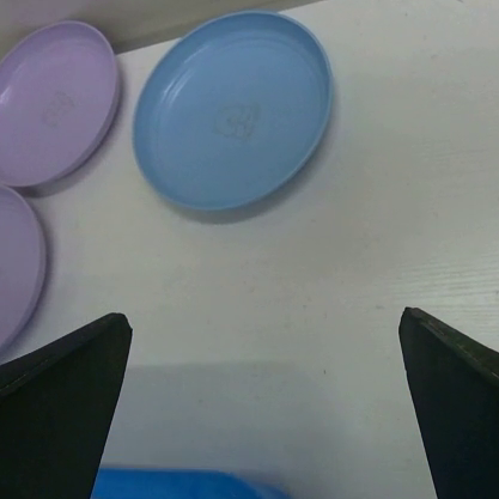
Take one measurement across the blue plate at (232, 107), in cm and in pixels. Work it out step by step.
Actual size ≈ 19.8 cm
Edges: (155, 190), (312, 33)
Size in the image = √((312 - 155)² + (190 - 33)²) = 222 px
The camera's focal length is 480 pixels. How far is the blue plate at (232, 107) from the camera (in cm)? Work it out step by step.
Depth = focal length · actual size / size in the image = 480 · 19.8 / 222 = 42.8 cm
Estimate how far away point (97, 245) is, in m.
0.470
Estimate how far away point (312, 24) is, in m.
0.445
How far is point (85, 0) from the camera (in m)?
0.491
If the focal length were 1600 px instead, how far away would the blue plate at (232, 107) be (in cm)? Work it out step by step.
Depth = focal length · actual size / size in the image = 1600 · 19.8 / 222 = 142.7 cm
